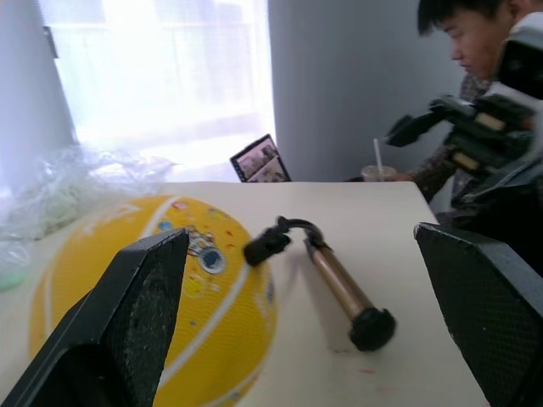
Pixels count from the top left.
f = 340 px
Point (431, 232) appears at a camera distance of 9.6cm.
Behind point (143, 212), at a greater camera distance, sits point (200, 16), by 86.4cm.
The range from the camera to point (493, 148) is 25.1cm.
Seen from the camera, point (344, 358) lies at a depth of 30.9cm.
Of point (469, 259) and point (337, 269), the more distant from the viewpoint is point (337, 269).
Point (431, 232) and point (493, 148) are 20.4cm apart.
